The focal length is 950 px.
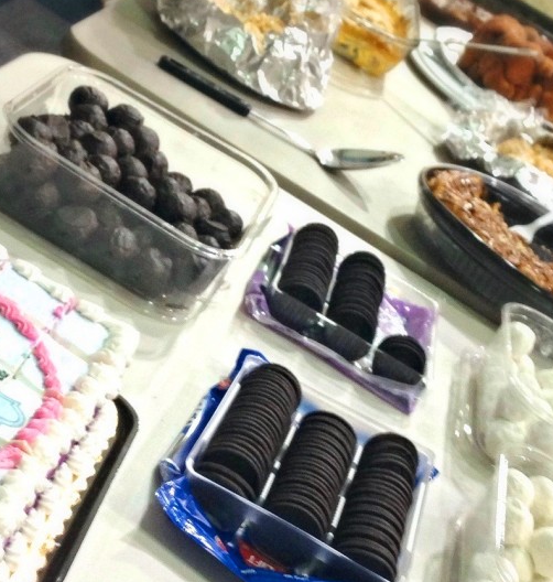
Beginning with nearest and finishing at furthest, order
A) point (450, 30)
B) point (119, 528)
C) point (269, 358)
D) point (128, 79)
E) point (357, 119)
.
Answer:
1. point (119, 528)
2. point (269, 358)
3. point (128, 79)
4. point (357, 119)
5. point (450, 30)

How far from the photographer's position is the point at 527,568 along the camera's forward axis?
2.99 ft

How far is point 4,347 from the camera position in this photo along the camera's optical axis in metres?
0.69

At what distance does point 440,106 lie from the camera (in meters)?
1.76

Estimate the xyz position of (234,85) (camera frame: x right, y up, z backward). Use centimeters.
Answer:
(-6, 31, -143)

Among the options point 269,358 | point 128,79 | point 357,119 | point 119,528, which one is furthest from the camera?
point 357,119

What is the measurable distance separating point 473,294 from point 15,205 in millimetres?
657

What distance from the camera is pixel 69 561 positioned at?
67cm

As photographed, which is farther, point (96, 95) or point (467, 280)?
point (467, 280)

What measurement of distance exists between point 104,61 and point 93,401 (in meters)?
0.73

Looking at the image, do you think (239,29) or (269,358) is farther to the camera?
(239,29)

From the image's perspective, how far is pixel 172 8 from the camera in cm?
140

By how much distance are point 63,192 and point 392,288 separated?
46 cm

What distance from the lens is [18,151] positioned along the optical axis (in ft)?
2.98

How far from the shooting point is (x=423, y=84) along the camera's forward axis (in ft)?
5.94

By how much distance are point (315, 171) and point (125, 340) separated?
0.66 m

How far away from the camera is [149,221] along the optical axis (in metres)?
0.92

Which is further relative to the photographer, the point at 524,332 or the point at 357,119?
the point at 357,119

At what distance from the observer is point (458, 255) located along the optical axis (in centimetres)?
131

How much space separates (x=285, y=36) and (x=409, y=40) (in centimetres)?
32

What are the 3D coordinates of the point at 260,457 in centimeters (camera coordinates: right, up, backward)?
(-1, -14, -81)

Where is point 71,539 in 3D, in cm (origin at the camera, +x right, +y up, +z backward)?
(-15, -18, -69)

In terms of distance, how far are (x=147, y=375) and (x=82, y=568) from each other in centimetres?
22
